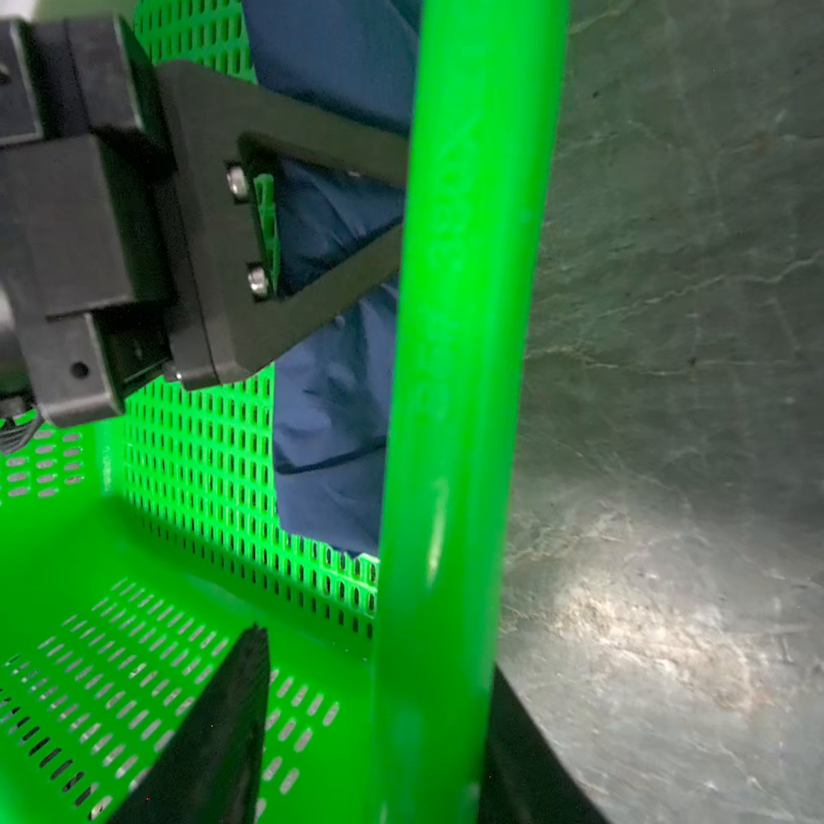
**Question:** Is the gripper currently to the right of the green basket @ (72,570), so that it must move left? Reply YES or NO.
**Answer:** YES

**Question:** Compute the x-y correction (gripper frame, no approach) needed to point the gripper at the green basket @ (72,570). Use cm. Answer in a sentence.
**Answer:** To line the gripper up with the green basket @ (72,570) in its own frame, it should move 13.5cm left and 9.2cm down.

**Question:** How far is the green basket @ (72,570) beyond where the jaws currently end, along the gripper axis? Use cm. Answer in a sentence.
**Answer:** The along-axis distance from the fingertips to the green basket @ (72,570) works out to 10.7cm.

